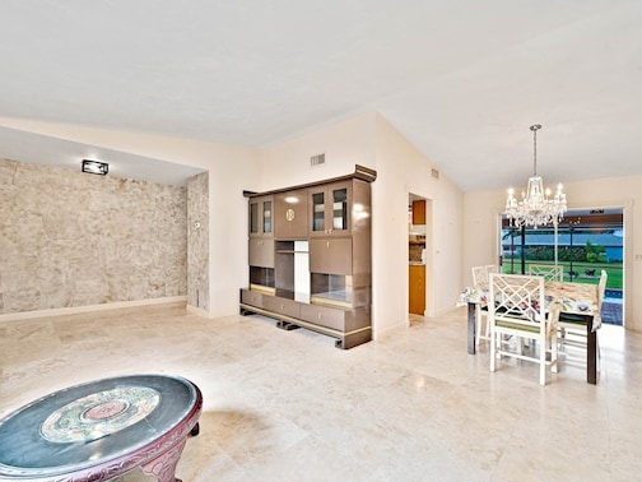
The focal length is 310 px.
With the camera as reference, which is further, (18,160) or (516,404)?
(18,160)

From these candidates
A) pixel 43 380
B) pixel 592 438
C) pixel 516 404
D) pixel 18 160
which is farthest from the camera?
pixel 18 160

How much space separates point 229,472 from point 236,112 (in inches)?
150

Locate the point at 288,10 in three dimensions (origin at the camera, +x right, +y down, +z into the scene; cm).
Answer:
(-23, -164, 222)

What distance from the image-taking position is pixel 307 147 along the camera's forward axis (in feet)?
16.8

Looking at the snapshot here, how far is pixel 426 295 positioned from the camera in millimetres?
5638

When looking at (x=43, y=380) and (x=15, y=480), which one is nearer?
(x=15, y=480)

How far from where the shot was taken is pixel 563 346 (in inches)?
146

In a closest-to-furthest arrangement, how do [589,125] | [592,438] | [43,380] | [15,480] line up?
[15,480] < [592,438] < [43,380] < [589,125]

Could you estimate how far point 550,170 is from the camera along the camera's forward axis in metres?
5.09

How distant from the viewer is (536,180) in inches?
154

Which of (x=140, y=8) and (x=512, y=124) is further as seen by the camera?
(x=512, y=124)

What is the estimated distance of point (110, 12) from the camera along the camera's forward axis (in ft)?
6.92

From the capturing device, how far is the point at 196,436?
212 centimetres

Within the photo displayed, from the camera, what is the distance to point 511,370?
3204mm

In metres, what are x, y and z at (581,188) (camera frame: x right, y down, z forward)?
(4.49, -0.91, 5.29)

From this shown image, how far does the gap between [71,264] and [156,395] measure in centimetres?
511

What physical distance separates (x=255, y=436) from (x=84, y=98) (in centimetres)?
373

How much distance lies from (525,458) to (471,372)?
50.8 inches

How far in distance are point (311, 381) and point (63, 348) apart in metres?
3.23

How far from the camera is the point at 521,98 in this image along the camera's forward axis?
3464 millimetres

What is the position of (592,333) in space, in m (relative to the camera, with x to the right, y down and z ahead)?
(2.59, 0.88, 2.91)

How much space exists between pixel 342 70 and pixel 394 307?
3214 millimetres
